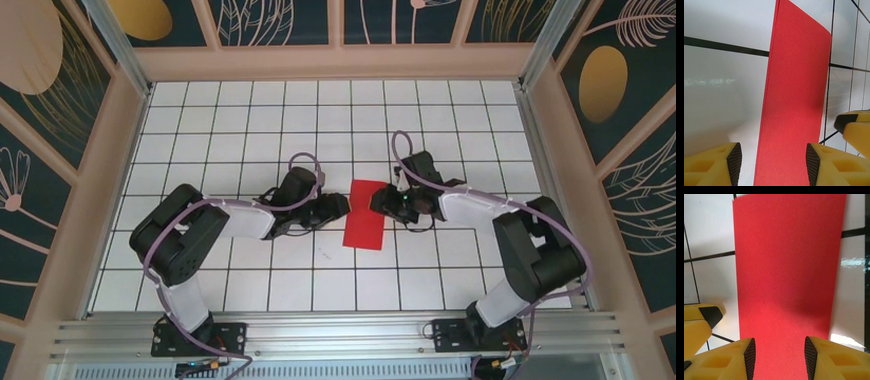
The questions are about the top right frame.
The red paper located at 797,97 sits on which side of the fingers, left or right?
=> right
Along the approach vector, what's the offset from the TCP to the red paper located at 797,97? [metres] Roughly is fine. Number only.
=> 0.06
